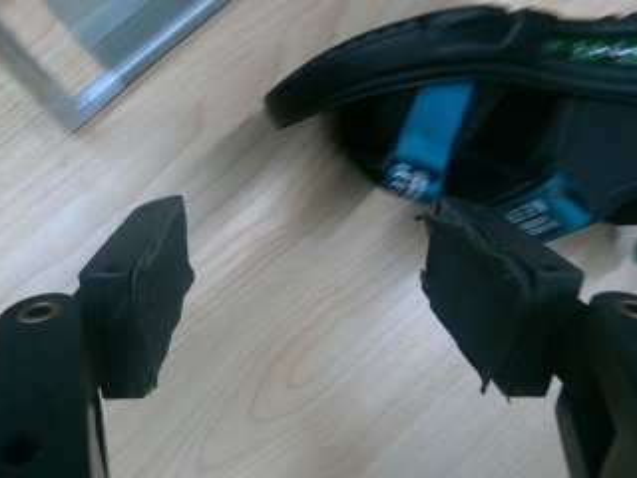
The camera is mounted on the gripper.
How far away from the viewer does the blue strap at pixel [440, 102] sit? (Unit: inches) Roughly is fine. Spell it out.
five inches
